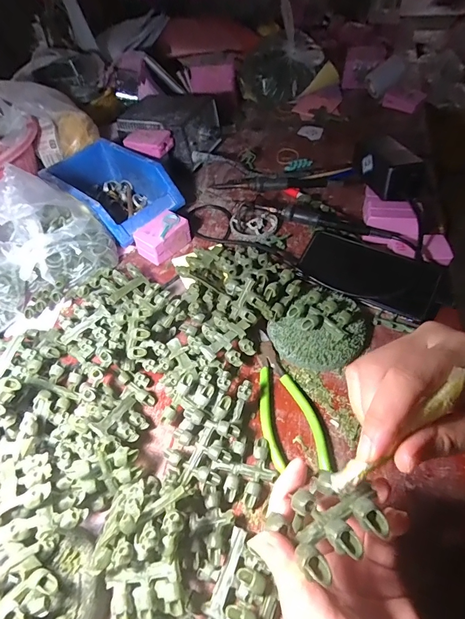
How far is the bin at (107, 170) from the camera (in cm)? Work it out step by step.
Edge pixels: (44, 170), (131, 244)
Real span ≈ 17.5 cm
Span in the image = sqrt((131 - 44)^2 + (244 - 170)^2) = 114 px
Focal length ≈ 360 px
Depth = focal length * real span / span in the image = 360 * 17.5 / 114 = 55.3 cm
